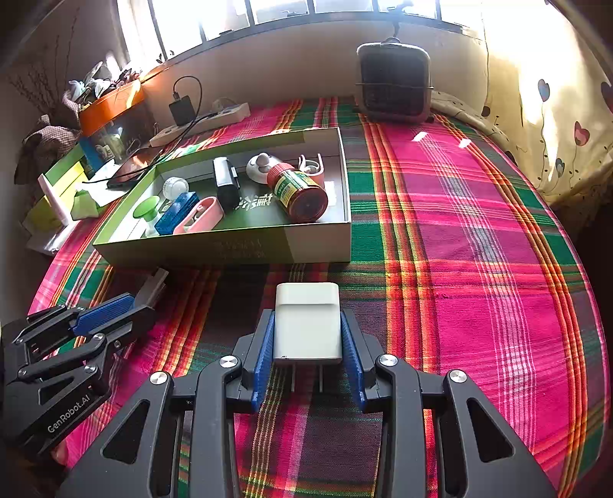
The distance between the lens and the heater at x=395, y=81 is 25 cm.
Of the power strip at x=203, y=123 and the tray at x=230, y=249, the one sitting further away is the power strip.
Seen from the camera, the table at x=479, y=230 lies at a depth of 15 cm.
